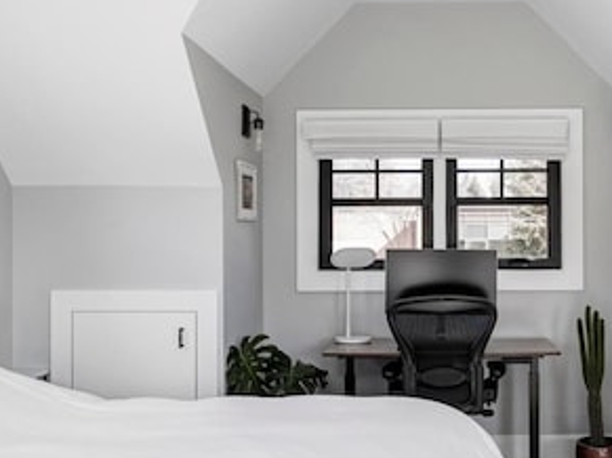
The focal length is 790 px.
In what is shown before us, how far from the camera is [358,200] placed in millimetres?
4750

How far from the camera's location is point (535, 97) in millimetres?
4496

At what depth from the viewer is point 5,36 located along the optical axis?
3438 mm

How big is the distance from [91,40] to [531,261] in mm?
2624

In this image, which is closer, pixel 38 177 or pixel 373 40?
pixel 38 177

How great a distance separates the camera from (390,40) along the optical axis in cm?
466

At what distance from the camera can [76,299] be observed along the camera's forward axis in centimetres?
389

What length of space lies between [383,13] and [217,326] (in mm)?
2118

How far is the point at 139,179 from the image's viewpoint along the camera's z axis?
3.89 metres

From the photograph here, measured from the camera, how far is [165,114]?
3.62 metres

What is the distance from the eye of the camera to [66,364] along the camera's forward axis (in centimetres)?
391

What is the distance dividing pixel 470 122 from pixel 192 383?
210cm

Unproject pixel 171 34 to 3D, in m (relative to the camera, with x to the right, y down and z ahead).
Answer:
(-0.52, -0.77, 3.35)

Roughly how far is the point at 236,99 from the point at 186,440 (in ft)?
7.91

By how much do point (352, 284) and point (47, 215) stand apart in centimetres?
167

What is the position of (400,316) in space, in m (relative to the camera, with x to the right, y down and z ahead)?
(0.45, 0.41, 3.66)

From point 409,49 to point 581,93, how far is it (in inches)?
41.0

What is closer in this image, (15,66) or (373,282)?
(15,66)

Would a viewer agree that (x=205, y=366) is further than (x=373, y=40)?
No

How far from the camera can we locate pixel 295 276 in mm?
4711

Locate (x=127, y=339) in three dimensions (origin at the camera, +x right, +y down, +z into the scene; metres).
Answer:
(-0.83, 0.53, 3.87)
